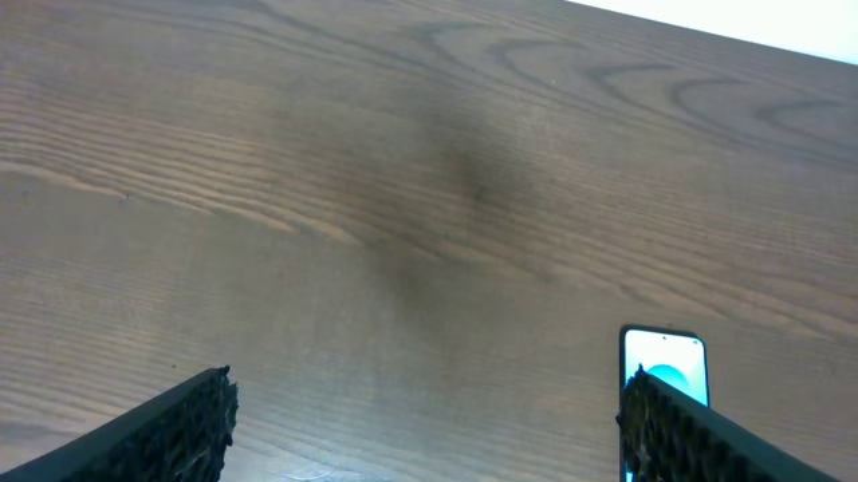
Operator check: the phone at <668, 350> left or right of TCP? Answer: Right.
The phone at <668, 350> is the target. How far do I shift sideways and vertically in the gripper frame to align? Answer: Right: 8.2 in / down: 7.1 in.
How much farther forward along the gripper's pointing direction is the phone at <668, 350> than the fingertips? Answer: Roughly 9.0 in.
